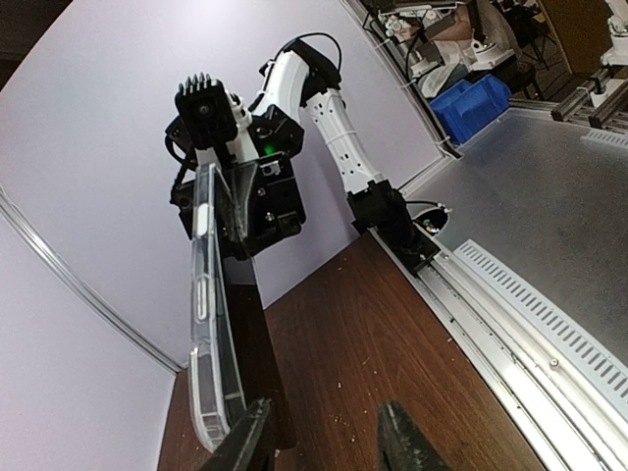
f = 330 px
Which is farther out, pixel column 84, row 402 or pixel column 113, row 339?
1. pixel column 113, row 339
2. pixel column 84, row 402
1.

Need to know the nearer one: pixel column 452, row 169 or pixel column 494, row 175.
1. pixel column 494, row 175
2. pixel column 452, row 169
1.

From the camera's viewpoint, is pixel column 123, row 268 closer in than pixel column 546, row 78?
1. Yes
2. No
1.

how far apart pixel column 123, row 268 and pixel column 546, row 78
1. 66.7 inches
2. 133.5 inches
2.

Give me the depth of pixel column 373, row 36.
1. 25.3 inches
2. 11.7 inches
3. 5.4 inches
1.

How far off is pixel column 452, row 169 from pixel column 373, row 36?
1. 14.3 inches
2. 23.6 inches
1.

